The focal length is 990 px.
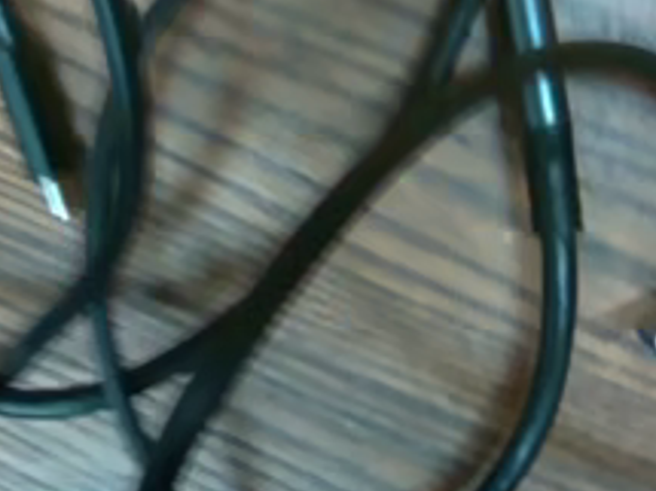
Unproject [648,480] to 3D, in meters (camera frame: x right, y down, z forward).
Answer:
(0.050, 0.037, 0.167)

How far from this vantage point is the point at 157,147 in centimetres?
16.2

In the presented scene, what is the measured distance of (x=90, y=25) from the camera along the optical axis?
159 mm

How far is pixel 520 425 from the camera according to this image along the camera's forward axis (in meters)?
0.158

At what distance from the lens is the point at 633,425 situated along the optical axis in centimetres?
16.6

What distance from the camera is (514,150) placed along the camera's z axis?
159mm

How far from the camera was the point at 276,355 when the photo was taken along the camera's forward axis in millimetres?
167

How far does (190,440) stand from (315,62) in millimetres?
67

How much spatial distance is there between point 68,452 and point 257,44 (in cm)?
7.9

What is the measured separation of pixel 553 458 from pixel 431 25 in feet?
0.235

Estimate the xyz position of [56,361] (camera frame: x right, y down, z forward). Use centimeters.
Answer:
(-4.8, 2.0, 17.0)

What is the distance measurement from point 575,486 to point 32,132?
0.105 m

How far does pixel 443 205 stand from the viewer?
0.161m

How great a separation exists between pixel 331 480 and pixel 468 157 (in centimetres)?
5.8

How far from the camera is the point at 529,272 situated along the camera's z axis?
0.532 ft

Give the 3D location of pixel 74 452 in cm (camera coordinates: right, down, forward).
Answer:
(-4.6, 3.7, 17.2)

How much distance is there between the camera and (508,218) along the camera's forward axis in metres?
0.161
